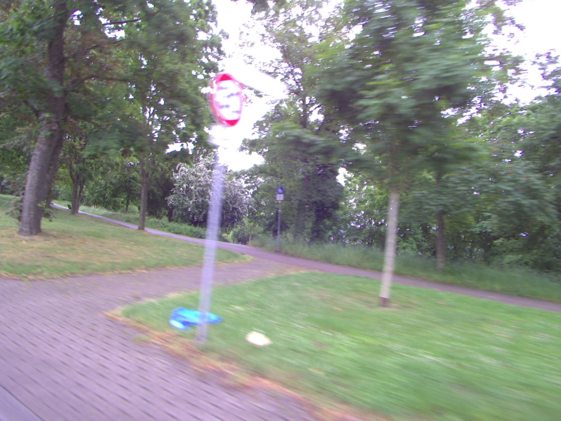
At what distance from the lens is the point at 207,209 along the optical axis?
2803 centimetres

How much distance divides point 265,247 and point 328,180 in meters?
4.76

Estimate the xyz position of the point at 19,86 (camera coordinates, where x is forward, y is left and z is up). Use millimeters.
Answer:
(8452, 6408, 2932)

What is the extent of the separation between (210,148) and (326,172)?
25.6 feet

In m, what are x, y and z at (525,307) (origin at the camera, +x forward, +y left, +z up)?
(8.97, -6.29, -2.40)

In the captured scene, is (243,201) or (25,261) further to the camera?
(243,201)

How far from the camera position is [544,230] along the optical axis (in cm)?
1769

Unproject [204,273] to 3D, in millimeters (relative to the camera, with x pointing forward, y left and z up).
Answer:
(8964, 1995, -1575)

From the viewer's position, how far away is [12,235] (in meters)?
8.75

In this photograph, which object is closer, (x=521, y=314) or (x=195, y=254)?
(x=521, y=314)

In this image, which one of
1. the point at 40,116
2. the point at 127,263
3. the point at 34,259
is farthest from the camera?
the point at 40,116

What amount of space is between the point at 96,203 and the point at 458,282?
184 feet

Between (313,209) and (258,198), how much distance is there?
11.1 meters

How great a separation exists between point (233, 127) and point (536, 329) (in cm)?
615

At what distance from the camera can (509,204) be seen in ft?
36.4

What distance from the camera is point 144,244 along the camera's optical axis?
12.4 metres

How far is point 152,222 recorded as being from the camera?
90.6ft

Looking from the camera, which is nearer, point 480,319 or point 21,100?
point 480,319

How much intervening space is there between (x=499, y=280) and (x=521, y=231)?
7.36 m

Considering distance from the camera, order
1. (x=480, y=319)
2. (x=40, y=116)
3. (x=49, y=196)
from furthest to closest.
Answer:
(x=49, y=196) → (x=40, y=116) → (x=480, y=319)

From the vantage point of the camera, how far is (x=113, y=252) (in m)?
9.36

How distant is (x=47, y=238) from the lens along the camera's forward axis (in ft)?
30.0

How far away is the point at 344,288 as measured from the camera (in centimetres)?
795
